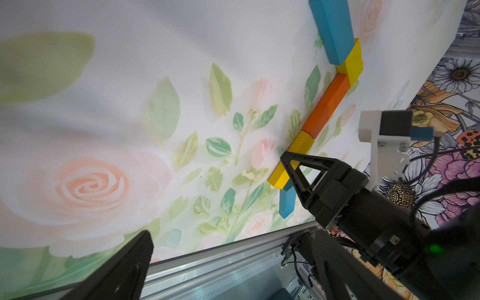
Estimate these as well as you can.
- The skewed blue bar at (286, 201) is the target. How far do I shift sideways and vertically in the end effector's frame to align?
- 9.1cm to the right, 13.0cm down.
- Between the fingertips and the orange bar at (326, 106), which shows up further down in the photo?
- The fingertips.
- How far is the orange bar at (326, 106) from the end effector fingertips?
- 21.0cm.
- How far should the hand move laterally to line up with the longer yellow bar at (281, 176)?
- 6.7cm to the right.
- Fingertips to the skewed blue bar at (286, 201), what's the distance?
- 22.7cm.
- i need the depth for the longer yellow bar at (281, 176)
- 24.6cm.
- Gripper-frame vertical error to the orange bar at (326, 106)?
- 2.9cm up.
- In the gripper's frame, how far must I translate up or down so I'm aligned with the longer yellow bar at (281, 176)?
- 6.1cm down.
